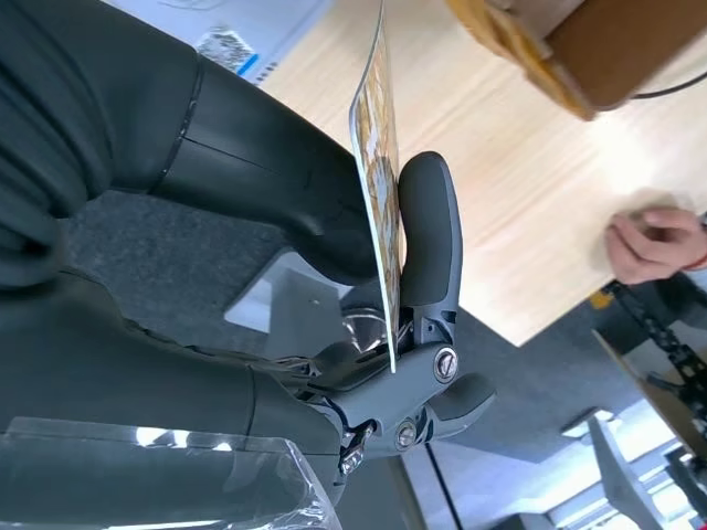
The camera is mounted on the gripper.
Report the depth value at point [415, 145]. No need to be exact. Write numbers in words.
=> Three hundred thirty-three millimetres
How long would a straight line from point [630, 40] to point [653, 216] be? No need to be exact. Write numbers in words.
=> Three hundred nine millimetres
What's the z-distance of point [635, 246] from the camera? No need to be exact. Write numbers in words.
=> Four hundred fifty millimetres
